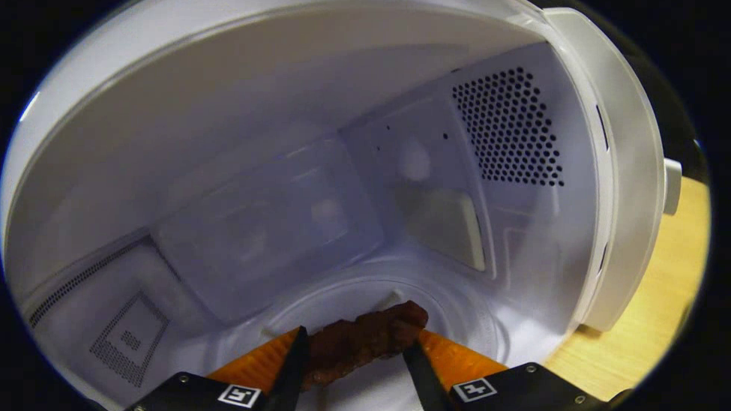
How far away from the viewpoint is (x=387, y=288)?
8.83 inches

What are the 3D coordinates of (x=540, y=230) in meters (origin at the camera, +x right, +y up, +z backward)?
(0.089, -0.012, -0.097)

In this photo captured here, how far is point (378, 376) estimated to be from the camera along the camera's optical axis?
0.406ft

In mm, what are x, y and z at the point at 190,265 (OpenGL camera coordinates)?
(-194, -73, -206)

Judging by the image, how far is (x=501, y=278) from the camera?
139mm

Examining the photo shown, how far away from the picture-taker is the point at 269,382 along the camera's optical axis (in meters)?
0.065

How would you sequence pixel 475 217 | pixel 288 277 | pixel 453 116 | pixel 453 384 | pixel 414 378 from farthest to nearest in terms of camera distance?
pixel 288 277, pixel 475 217, pixel 453 116, pixel 414 378, pixel 453 384

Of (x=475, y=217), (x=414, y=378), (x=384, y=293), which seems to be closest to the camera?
(x=414, y=378)

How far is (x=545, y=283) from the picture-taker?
10.1 centimetres

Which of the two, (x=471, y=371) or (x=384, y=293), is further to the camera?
(x=384, y=293)

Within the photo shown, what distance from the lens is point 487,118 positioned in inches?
3.94

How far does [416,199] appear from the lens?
8.18 inches

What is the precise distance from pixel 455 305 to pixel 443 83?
180 mm

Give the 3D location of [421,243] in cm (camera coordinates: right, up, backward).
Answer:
(5.9, -4.4, -23.9)

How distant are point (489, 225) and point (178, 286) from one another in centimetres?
31.0

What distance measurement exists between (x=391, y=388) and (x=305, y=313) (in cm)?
13.8

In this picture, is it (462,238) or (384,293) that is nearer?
(462,238)

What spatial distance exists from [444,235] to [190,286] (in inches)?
10.97

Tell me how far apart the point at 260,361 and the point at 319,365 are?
0.118 feet

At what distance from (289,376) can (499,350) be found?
0.127 meters

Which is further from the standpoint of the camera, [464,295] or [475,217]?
[464,295]

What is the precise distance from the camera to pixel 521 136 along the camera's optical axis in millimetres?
86

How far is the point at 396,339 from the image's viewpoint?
4.25 inches
